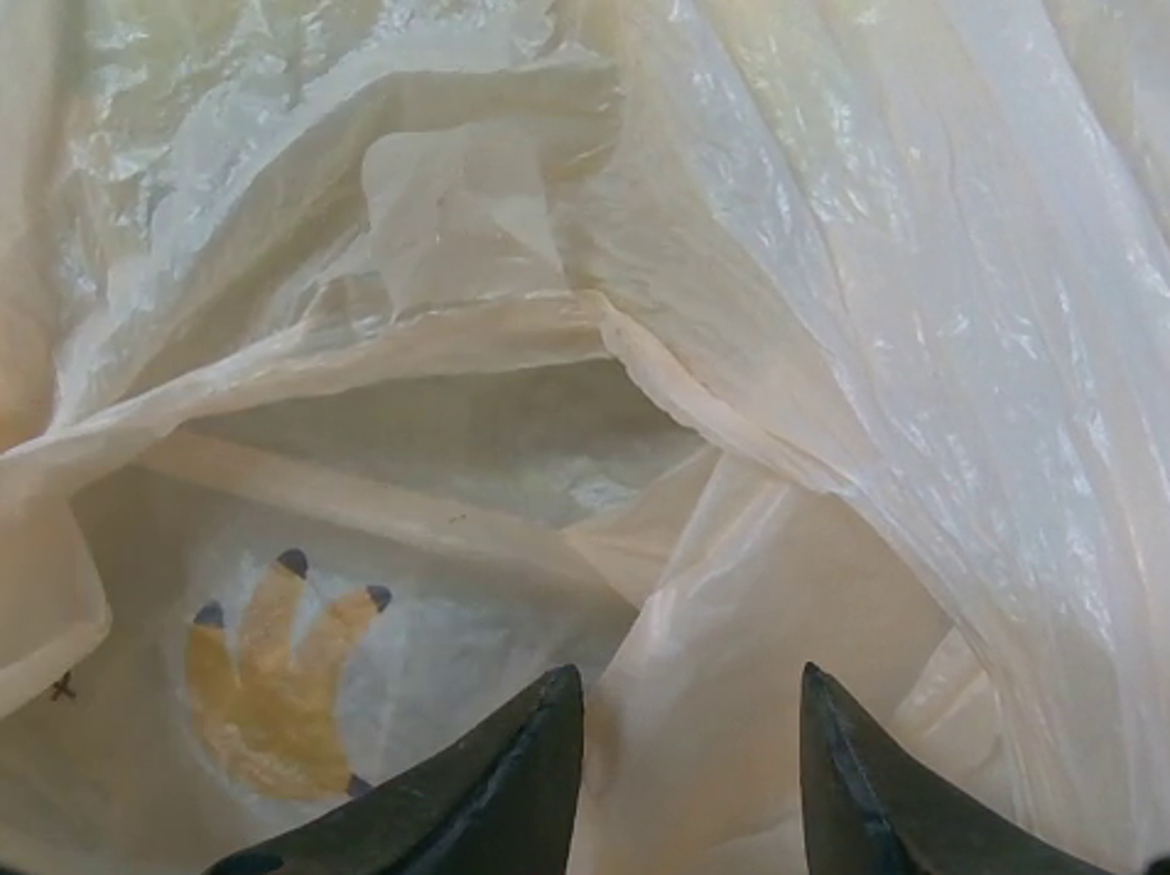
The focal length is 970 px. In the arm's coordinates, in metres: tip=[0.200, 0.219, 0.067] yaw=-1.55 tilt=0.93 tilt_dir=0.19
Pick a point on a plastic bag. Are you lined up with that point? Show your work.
Plastic bag: pixel (977, 290)
Where the gripper would land if lowered vertically: (686, 698)
Error right in the picture ≈ 0.044 m
Error up in the picture ≈ 0.061 m
Picture right, in the arm's axes = (cos(yaw), sin(yaw)) = (cos(-1.55), sin(-1.55)) = (0.021, -1.000)
Picture up, in the arm's axes = (-sin(yaw), cos(yaw)) = (1.000, 0.021)
Move = error right × picture right + error up × picture up = 0.044 × (0.021, -1.000) + 0.061 × (1.000, 0.021) = (0.062, -0.043) m
Target = tip + move = (0.200, 0.219) + (0.062, -0.043) = (0.262, 0.176) m
Distance to move = √(0.062² + (-0.043)²) = 0.075 m
Lined up (within 0.02 m)? 0.075 ≥ 0.02, so no
